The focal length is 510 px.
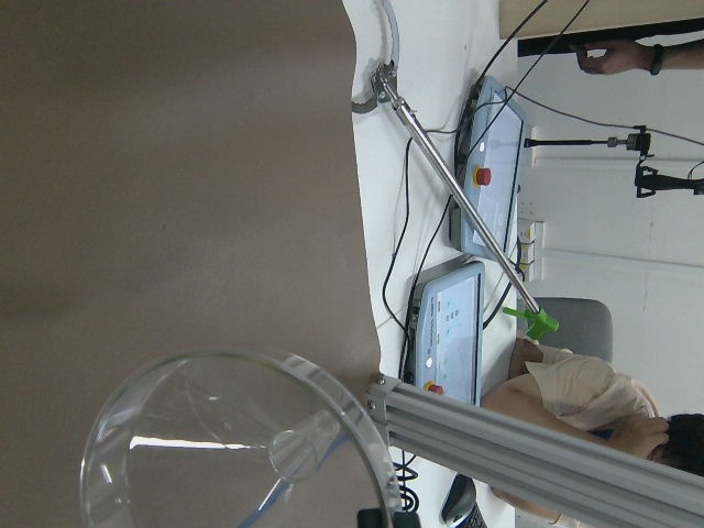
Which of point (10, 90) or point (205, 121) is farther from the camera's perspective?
point (205, 121)

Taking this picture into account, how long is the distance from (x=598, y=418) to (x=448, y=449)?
0.772 m

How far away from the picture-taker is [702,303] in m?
2.135

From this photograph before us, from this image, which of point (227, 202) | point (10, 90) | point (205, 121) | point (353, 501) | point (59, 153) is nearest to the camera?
point (353, 501)

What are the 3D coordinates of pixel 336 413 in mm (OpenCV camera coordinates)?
(-6, 54, 187)

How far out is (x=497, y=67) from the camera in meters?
0.910

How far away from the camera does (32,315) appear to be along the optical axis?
0.836ft

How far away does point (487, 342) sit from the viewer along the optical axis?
105.0 cm

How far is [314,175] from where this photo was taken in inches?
16.06

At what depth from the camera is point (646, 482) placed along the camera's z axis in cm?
36.5

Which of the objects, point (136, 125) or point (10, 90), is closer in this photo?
point (10, 90)

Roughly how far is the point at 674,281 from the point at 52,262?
8.047 feet

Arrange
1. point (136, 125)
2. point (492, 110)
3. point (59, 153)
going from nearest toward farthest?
point (59, 153) < point (136, 125) < point (492, 110)

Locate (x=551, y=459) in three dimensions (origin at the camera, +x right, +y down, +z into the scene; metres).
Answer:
(0.159, 0.154, 0.407)

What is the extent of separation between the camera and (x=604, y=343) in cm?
149.2

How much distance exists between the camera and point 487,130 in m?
0.839

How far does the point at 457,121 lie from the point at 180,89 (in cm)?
59.2

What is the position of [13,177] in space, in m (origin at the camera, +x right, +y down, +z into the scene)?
(-0.160, -0.042, 0.241)

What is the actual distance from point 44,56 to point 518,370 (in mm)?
1154

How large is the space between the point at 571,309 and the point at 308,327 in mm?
1345

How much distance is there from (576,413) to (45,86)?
1123 millimetres

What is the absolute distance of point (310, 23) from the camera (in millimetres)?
383

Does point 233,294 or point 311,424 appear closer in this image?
point 311,424
